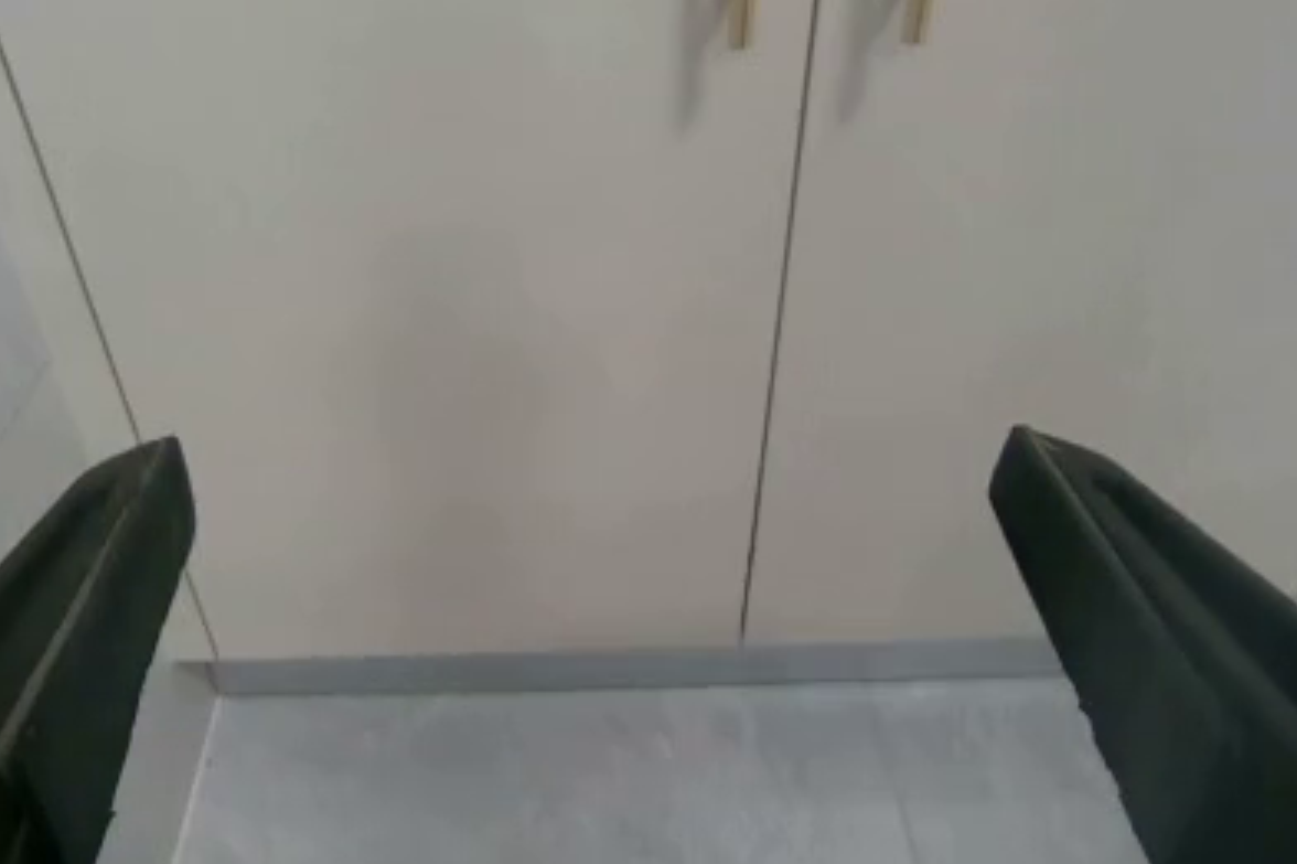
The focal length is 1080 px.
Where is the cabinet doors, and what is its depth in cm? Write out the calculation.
Location: (454, 276)
Opposite edges: (90, 283), (779, 283)
Size in the image = 779 − 90 = 689 px
True size ≈ 39.8 cm
Distance from the camera = focal length × true size ÷ size in the image = 1080 × 39.8 ÷ 689 = 62.4 cm
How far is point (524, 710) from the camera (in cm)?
92.9
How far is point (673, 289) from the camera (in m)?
0.628
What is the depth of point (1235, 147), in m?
0.582
